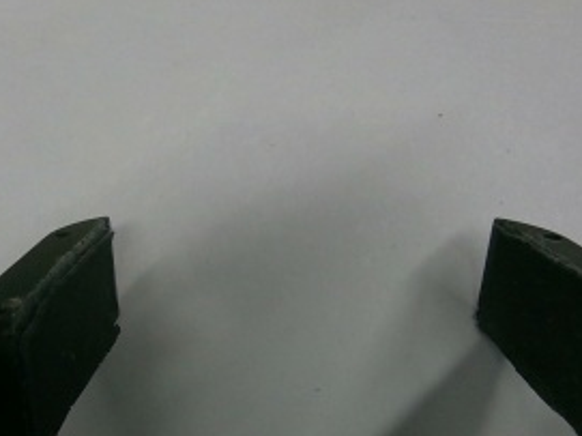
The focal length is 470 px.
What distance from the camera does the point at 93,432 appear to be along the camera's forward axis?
96 mm

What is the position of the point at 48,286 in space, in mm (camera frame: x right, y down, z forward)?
(-36, 10, 67)

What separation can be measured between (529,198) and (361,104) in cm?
5.1

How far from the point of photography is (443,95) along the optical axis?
5.52 inches

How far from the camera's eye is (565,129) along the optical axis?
137 millimetres

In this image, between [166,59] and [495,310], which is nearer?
[495,310]

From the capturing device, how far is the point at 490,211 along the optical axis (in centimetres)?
12.4

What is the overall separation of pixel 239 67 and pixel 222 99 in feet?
0.044

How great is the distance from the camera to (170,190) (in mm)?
121

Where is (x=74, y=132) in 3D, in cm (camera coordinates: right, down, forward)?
(-6.1, -2.4, 12.7)

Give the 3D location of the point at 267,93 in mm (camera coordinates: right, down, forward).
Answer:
(-7, -37, 137)

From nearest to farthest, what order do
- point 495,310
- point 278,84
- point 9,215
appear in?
point 495,310
point 9,215
point 278,84

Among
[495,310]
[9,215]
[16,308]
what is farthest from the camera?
[9,215]

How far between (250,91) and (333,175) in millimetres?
37

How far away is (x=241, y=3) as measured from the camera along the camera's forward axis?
0.500 ft

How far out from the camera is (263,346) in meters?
0.106

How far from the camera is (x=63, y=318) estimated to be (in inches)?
2.78

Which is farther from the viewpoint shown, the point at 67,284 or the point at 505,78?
the point at 505,78

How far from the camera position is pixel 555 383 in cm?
7.7

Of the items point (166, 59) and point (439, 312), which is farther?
point (166, 59)

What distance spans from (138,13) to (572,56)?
0.452ft

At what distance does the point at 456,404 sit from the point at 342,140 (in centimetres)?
7.1

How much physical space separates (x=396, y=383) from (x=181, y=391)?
0.047m
